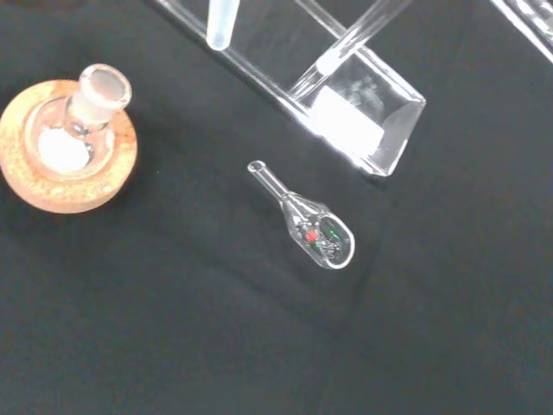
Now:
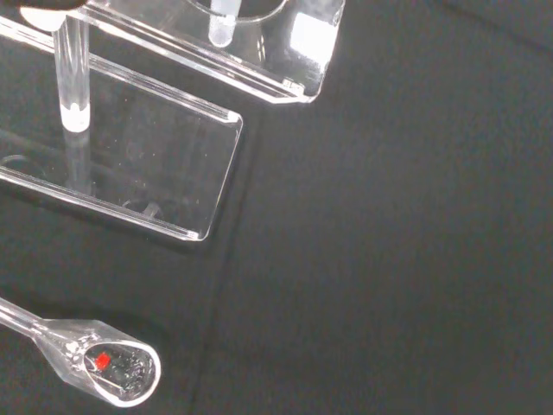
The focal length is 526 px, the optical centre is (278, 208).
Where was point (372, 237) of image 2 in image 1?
[494, 216]
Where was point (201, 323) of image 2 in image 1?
[375, 234]
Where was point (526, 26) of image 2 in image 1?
out of view
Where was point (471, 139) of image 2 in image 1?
out of view
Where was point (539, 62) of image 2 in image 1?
out of view
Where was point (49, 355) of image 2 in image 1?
[289, 216]
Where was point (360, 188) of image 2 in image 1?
[492, 178]
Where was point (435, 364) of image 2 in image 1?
[520, 322]
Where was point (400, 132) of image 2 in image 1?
[525, 148]
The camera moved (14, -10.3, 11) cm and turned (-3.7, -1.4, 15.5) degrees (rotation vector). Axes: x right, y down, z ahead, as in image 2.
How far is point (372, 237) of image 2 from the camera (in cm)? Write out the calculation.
Same point in image 1: (494, 216)
Lens distortion: small
With the camera's turn undone = (494, 216) rotated by (3.7, 1.4, -15.5) degrees = (500, 122)
Parallax in x = 500 - 372 = 128 px
Pixels from centre = 500 - 278 = 222 px
Depth = (focal length * move right - pixels from centre * move ahead) / parallax = (526 * 14 - 222 * 11) / 128 = (7364 - 2442) / 128 = 4922 / 128 = 38.5 cm
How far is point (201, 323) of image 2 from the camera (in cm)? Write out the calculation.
Same point in image 1: (375, 234)
Lens distortion: small
With the camera's turn undone = (375, 234) rotated by (3.7, 1.4, -15.5) degrees = (387, 172)
Parallax in x = 387 - 201 = 186 px
Pixels from centre = 387 - 278 = 109 px
Depth = (focal length * move right - pixels from centre * move ahead) / parallax = (526 * 14 - 109 * 11) / 186 = (7364 - 1199) / 186 = 6165 / 186 = 33.1 cm
